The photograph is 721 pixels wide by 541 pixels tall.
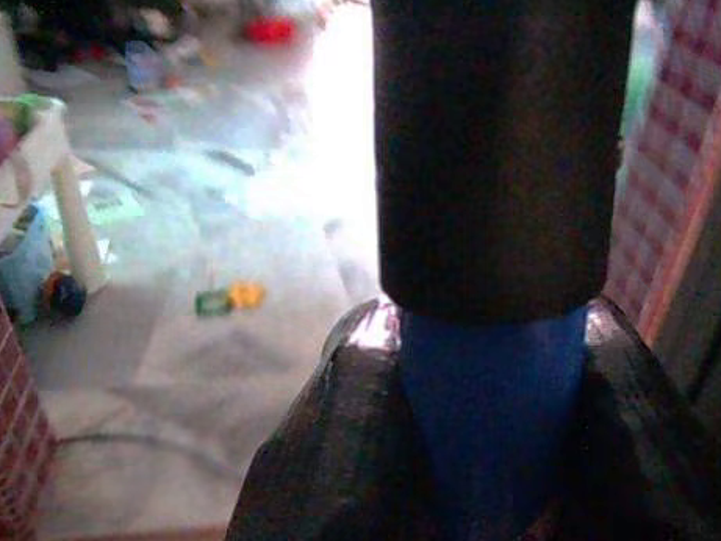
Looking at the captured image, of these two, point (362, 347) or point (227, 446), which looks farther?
point (227, 446)

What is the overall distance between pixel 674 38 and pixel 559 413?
0.85 meters

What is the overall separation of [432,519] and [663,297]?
832mm

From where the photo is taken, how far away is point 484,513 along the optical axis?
7.0 centimetres

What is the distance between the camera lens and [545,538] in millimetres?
74

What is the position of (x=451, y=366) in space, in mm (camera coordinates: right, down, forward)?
(9, 10, 62)

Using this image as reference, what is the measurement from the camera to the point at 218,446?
1.04 metres

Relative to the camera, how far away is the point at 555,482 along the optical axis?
7.0 cm

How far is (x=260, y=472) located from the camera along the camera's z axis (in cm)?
6.5

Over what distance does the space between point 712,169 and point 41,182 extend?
3.281ft

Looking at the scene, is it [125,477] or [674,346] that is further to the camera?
[125,477]

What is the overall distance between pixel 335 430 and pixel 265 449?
0.01m

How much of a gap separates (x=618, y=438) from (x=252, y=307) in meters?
1.28

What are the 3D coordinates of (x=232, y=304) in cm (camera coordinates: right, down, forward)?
(-26.2, 6.9, 133.1)

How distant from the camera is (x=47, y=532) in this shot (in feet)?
3.02

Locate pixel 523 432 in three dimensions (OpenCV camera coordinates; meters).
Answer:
(0.017, 0.017, 0.065)

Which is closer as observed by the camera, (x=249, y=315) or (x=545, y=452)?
(x=545, y=452)

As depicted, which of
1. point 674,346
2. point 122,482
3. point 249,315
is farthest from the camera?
point 249,315

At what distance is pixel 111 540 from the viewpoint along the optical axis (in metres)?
0.91

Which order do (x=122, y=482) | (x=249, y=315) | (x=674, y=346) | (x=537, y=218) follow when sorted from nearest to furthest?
(x=537, y=218), (x=674, y=346), (x=122, y=482), (x=249, y=315)

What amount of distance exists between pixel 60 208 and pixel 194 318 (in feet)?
1.05

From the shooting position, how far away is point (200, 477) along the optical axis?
98.6 centimetres

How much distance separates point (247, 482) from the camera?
0.07 m
